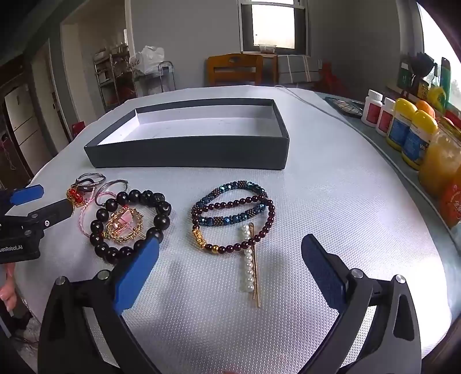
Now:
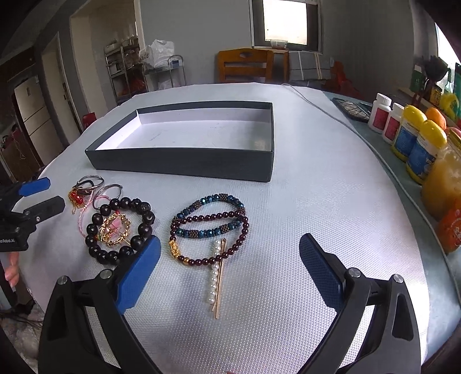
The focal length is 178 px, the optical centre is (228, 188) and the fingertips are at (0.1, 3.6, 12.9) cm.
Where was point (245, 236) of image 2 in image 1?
[273, 218]
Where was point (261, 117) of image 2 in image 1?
[262, 114]
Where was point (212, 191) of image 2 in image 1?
[229, 179]
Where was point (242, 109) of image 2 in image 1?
[244, 106]
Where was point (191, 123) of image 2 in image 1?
[193, 120]
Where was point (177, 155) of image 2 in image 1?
[189, 145]
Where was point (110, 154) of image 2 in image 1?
[112, 148]
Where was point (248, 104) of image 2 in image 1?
[249, 100]
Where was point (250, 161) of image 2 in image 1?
[266, 148]
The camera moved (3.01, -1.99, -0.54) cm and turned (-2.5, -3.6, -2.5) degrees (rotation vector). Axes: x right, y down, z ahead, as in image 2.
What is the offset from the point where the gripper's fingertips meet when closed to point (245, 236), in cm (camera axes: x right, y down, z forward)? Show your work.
In image 1: (273, 218)
Lens distortion: small
Without the rotation = (273, 218) rotated by (2.5, 3.6, 2.5) degrees = (284, 213)
Parallax in x = 284 − 245 = 39 px
Pixels from centre = 284 − 228 = 56 px
Depth = (focal length × move right − pixels from centre × move ahead) ÷ parallax = (178 × 3.01 − 56 × (-0.54)) ÷ 39 = (535.78 − (-30.24)) ÷ 39 = 566.02 ÷ 39 = 14.5 cm
Right of the camera = (x − centre x) × depth ÷ focal length = (245 − 228) × 14.5 ÷ 178 = 1.4 cm
Down from the camera = (y − centre y) × depth ÷ focal length = (236 − 188) × 14.5 ÷ 178 = 3.9 cm
From the fingertips = (right, down, depth) − fingertips = (1.4, 3.9, 14.5) − (0.1, 3.6, 12.9) = (1.3, 0.3, 1.6) cm
Between the fingers? maybe
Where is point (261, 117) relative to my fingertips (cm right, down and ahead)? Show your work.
In image 1: (262, 114)
Lens distortion: too large to triangulate
Depth by eye ≈ 30.1 cm
Right of the camera ≈ 5.9 cm
Down from the camera ≈ -13.0 cm
From the fingertips = (right, down, depth) − fingertips = (5.9, -13.0, 30.1) − (0.1, 3.6, 12.9) = (5.8, -16.6, 17.2) cm
Between the fingers? no
